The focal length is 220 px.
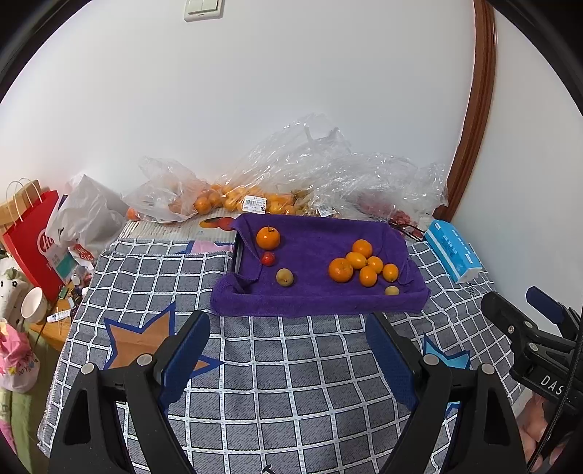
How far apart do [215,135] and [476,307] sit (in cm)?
71.1

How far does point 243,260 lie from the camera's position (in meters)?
0.382

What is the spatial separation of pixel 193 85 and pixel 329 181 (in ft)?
1.291

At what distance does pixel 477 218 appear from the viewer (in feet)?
1.709

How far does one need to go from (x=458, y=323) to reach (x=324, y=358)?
271 mm

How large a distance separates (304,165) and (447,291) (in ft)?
1.360

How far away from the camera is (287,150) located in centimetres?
45.4

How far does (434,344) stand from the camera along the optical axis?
289 mm

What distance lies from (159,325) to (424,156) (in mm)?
771

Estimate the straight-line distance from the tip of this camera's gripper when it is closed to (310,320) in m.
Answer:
0.199

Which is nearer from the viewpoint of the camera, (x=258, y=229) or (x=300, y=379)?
(x=300, y=379)

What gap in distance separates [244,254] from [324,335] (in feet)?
0.638

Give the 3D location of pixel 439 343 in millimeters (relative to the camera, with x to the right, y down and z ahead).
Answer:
(255, 151, 289)

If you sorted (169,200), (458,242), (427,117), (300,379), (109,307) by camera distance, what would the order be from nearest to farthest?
(300,379) < (109,307) < (169,200) < (458,242) < (427,117)

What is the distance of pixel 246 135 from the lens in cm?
47.8

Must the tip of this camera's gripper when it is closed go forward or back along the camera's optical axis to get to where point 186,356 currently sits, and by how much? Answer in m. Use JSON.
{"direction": "back", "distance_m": 0.053}

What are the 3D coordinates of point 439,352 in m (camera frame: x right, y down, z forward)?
(0.248, 0.161, 0.278)

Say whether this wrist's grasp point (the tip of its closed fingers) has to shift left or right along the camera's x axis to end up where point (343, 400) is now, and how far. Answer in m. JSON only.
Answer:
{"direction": "right", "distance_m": 0.068}

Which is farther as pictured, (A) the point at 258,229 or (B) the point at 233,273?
(A) the point at 258,229

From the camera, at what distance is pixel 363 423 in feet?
0.655

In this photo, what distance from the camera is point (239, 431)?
0.184 m

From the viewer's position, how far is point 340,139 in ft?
1.591

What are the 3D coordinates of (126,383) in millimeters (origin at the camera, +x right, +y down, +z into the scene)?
(-54, 44, 52)

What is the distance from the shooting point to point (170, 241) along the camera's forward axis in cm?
40.5

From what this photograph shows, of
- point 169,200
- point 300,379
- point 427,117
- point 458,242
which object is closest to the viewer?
point 300,379

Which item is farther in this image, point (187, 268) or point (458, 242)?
point (458, 242)

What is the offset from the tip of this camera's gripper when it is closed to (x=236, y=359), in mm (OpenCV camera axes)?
(-64, 99, 127)
